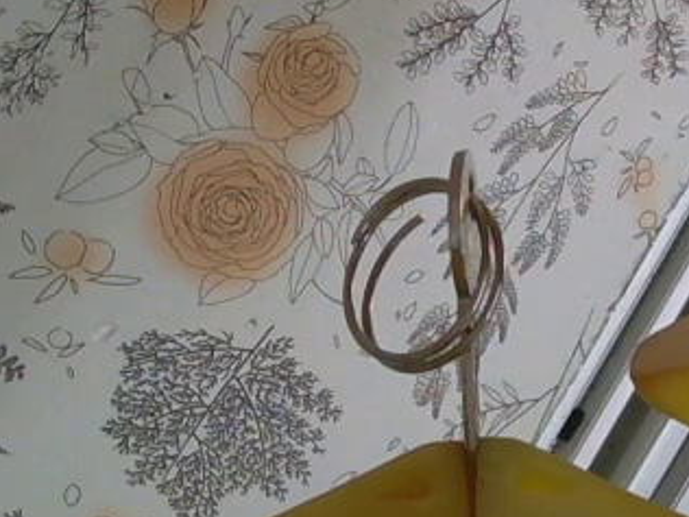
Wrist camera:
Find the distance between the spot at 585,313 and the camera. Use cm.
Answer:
24.8 cm
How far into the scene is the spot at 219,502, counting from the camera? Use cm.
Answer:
25.6 cm
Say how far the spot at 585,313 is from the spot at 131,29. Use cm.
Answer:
14.9 cm
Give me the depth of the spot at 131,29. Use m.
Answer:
0.222 m
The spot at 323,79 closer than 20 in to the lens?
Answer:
yes
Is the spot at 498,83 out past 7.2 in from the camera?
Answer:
yes
